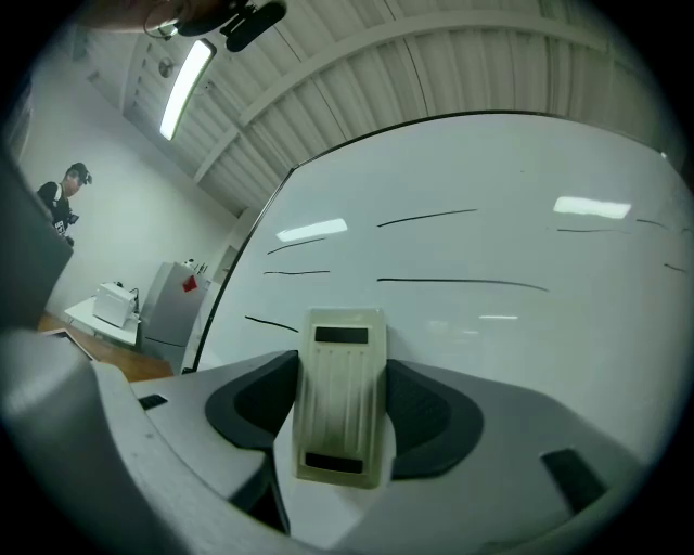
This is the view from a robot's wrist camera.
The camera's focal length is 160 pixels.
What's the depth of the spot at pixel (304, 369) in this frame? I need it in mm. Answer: I'd estimate 89 mm.
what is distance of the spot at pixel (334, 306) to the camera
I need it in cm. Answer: Depth: 14.5 cm.
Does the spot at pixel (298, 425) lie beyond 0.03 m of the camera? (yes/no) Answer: Yes.
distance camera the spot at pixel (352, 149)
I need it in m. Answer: Estimated at 0.306 m.
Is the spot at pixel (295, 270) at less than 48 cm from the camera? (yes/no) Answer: Yes.
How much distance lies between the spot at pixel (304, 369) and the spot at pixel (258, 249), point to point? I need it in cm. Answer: The distance is about 24.7 cm.
